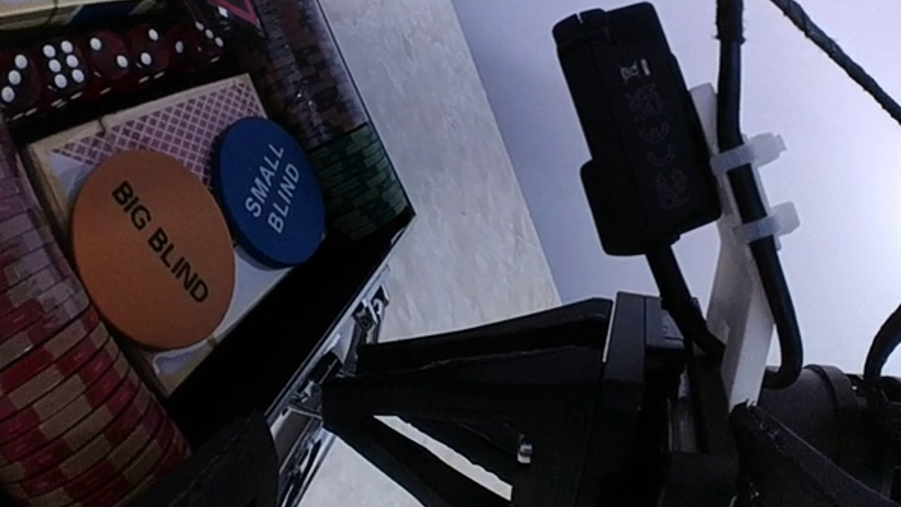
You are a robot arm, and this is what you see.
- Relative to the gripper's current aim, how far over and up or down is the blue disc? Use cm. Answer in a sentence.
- The in-plane displacement between the gripper axis and the blue disc amounts to 6.7 cm to the left and 2.1 cm up.
